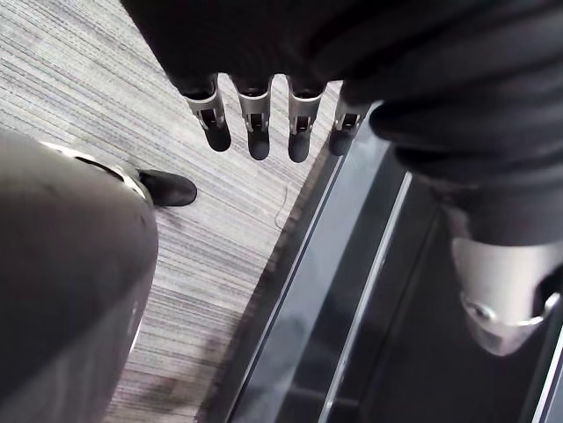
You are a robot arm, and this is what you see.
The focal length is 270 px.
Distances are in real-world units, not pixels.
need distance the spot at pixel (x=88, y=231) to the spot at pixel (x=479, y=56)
15.4 centimetres
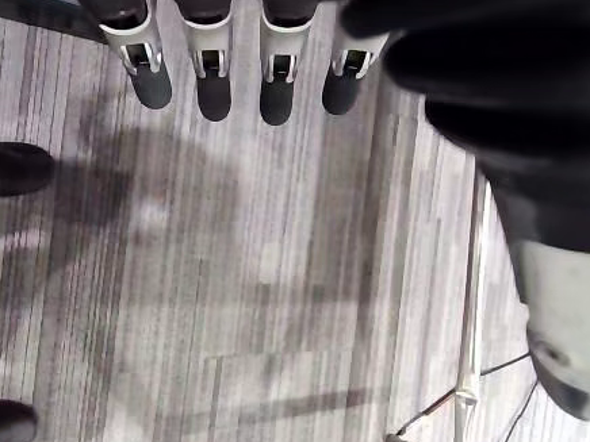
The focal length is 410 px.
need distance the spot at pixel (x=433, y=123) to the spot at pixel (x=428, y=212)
81.8 centimetres
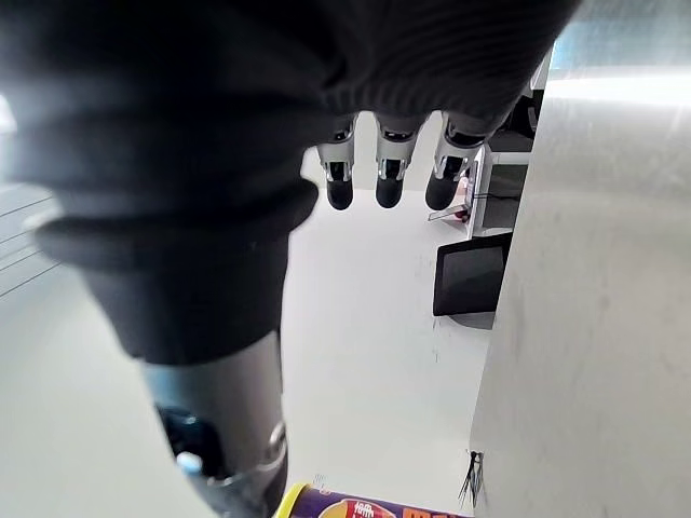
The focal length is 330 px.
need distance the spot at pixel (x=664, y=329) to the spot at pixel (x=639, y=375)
3.2 centimetres
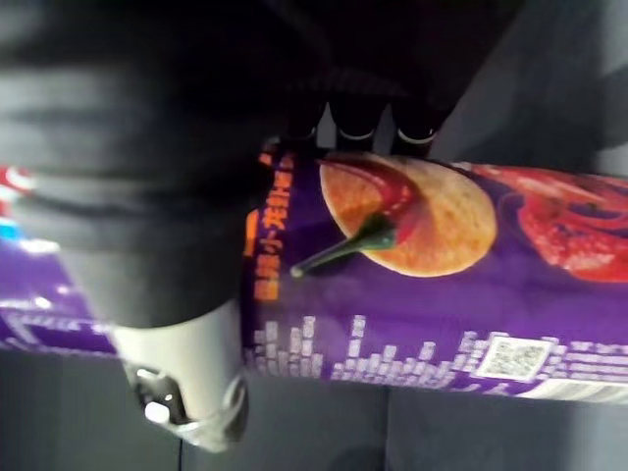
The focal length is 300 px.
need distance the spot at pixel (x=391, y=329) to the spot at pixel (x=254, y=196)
5.2 centimetres
